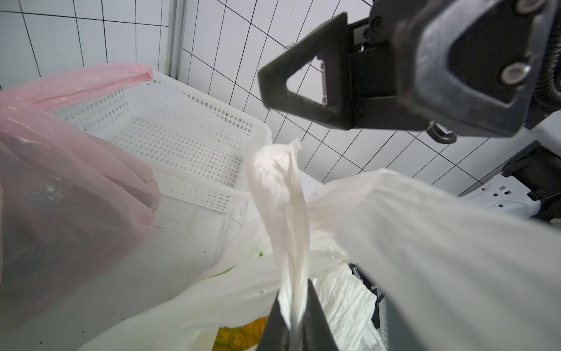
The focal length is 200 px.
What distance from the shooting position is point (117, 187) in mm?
228

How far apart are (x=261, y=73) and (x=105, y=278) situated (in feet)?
1.096

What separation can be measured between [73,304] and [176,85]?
0.411 m

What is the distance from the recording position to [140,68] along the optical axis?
224 mm

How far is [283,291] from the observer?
75 mm

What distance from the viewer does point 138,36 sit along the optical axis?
506mm

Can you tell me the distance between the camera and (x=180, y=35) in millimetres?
598

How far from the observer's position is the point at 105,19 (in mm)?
422

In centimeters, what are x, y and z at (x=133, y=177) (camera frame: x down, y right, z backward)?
(0.1, -19.7, -24.8)

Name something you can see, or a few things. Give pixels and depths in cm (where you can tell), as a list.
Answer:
- twisted white handle (279, 188)
- yellow-green pineapple (239, 333)
- white perforated basket (182, 142): 47.8 cm

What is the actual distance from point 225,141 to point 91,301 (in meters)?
0.373

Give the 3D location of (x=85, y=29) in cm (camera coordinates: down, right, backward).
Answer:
(-28.2, -41.8, -40.3)

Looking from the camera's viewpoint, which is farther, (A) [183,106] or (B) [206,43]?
(B) [206,43]

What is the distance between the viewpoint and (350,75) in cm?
13.4

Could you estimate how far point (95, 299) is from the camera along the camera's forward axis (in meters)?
0.244

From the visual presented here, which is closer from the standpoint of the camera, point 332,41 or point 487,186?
point 332,41

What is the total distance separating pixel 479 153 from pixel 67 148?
808 mm

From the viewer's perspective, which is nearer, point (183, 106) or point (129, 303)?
point (129, 303)
